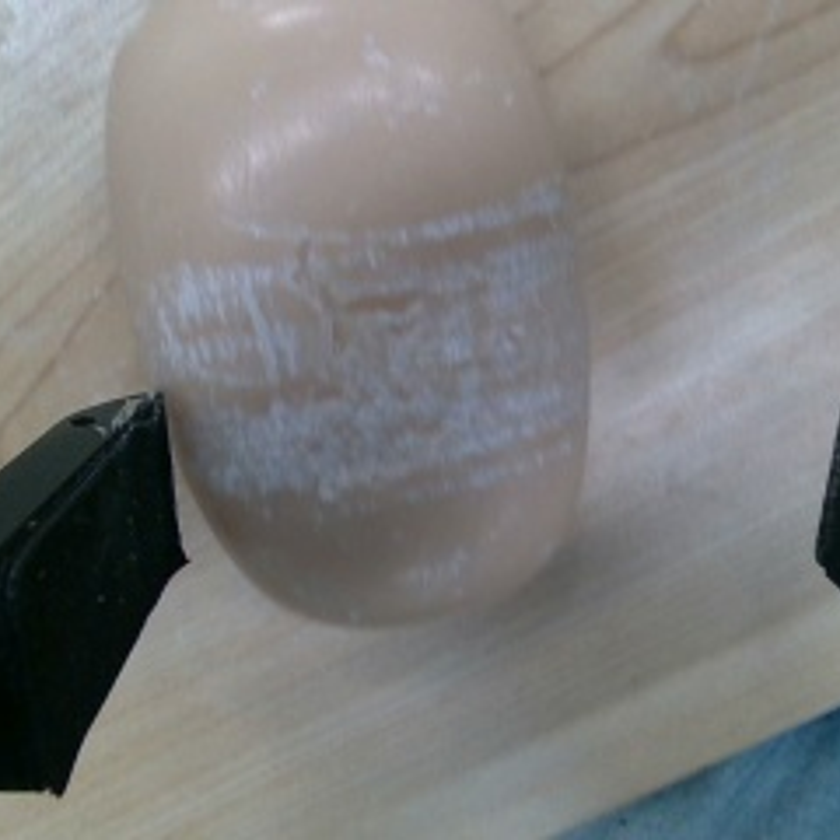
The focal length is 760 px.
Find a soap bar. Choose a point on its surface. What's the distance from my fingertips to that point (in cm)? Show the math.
Where the fingertips would meet: at (488, 433), depth ~ 11.2 cm
Soap bar: at (344, 236), depth ~ 8.4 cm
Ahead = object depth - fingertip depth = 8.4 - 11.2 = -2.8 cm
Right of the fingertips ~ -1.8 cm
Down from the fingertips ~ -2.2 cm
Total distance = sqrt(ahead**2 + right**2 + down**2) = sqrt((-2.8)**2 + (-1.8)**2 + (-2.2)**2) = 4.0 cm
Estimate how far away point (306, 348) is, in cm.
8.9
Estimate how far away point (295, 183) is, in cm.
8.2
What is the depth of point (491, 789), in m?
0.155
